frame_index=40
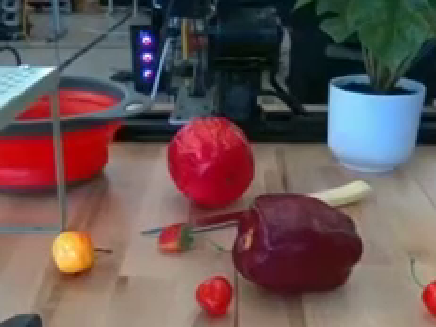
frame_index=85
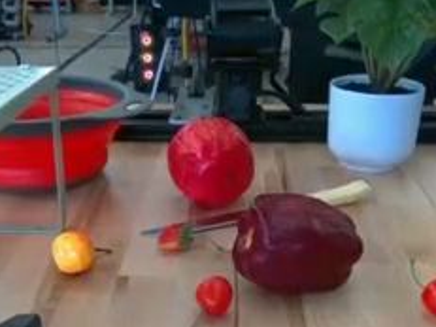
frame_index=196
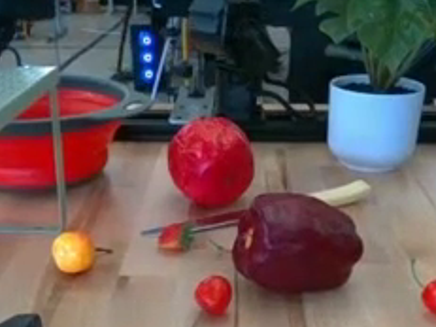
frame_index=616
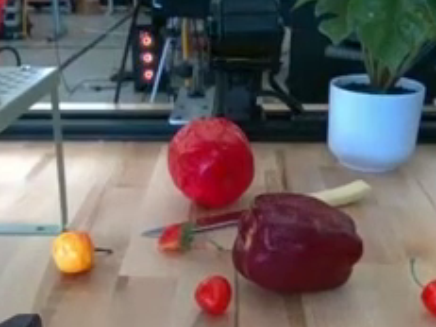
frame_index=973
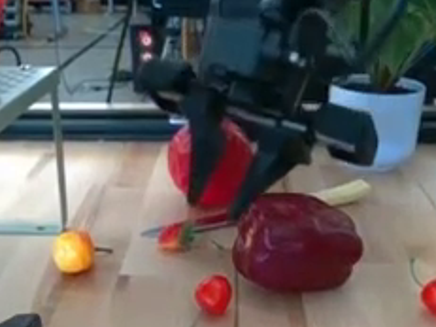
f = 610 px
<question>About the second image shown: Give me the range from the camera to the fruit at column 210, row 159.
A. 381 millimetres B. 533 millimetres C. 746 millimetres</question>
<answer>B</answer>
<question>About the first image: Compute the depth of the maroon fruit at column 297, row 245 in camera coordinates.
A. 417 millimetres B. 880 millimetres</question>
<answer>A</answer>
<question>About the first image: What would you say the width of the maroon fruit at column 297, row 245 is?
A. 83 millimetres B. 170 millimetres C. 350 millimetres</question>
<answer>A</answer>
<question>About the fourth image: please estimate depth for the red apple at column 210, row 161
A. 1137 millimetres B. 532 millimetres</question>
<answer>B</answer>
